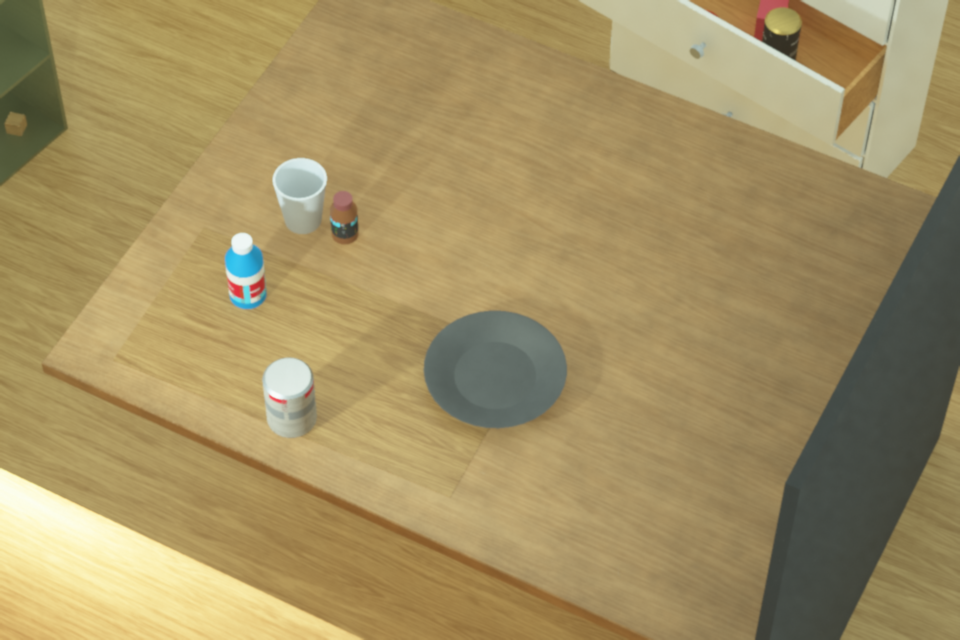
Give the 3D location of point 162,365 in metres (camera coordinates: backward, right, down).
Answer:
(-3.761, -0.480, 0.069)

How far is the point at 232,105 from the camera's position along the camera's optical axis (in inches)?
193.20

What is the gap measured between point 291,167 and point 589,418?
2.034 ft

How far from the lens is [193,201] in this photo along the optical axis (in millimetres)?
3948

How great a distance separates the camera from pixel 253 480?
4.396m

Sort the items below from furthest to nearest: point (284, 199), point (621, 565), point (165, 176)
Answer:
point (165, 176), point (284, 199), point (621, 565)

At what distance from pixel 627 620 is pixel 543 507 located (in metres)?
0.219

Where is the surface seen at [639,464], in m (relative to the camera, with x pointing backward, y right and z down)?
(-3.661, 0.235, 0.213)

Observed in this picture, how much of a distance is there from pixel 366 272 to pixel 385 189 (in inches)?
6.60

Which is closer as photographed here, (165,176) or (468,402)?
(468,402)

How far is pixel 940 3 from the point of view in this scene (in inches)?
176.76

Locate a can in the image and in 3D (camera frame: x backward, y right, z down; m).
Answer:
(290, 397), at (-3.597, -0.274, 0.112)

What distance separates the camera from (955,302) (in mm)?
3805

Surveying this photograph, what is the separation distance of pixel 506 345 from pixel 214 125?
1.302 metres

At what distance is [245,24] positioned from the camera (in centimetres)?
503.4

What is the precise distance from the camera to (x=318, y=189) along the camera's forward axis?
12.782 ft

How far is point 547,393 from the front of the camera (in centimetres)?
371.6

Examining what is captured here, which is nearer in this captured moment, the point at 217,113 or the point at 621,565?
the point at 621,565
